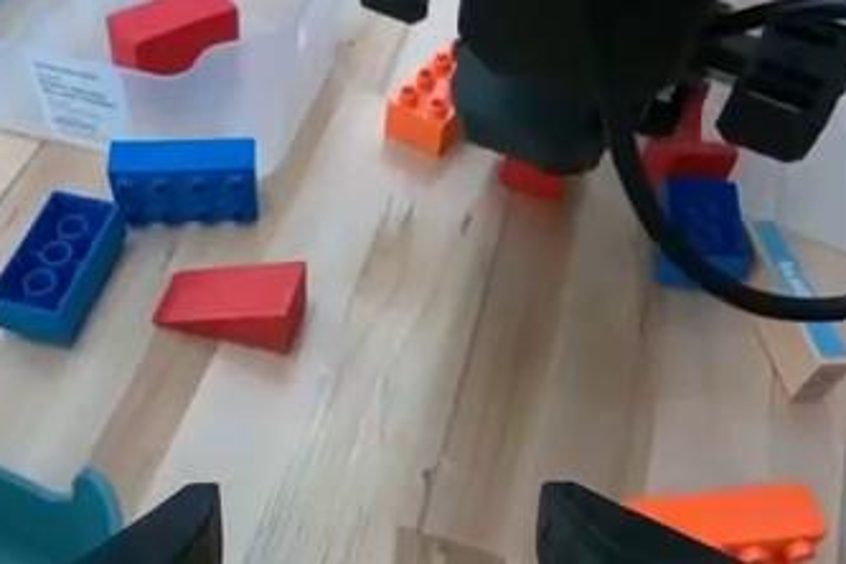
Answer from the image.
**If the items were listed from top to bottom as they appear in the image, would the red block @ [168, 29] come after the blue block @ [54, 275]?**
no

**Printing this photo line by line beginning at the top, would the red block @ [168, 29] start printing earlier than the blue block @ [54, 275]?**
yes

